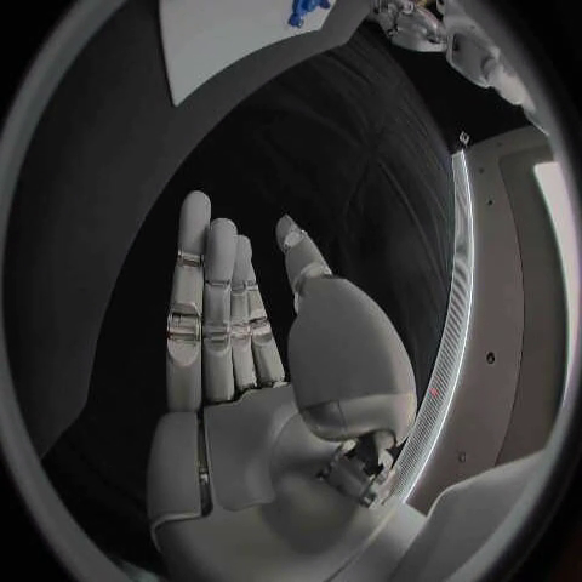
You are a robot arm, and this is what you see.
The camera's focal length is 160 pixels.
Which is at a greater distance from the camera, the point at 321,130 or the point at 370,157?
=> the point at 370,157
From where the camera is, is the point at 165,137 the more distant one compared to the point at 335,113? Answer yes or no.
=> no
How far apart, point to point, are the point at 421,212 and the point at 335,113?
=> 85.7 cm
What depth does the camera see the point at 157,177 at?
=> 17.0 cm
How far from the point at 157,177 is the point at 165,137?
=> 5.2 cm
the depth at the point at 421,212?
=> 93.5 cm
